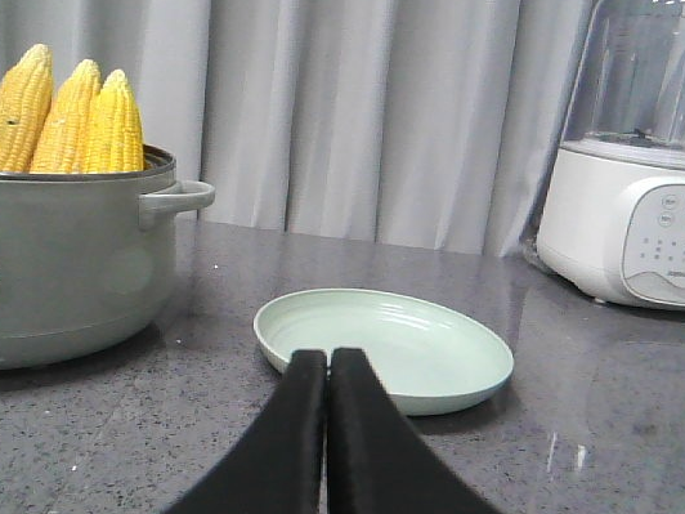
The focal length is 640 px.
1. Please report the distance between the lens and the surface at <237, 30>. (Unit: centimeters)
84 centimeters
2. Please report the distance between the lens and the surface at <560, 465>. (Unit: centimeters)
41 centimeters
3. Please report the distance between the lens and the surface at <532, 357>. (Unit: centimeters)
57 centimeters
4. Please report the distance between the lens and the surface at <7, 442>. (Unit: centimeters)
35 centimeters
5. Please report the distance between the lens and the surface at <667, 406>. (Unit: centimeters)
51 centimeters
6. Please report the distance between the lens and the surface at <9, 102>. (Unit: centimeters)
52 centimeters
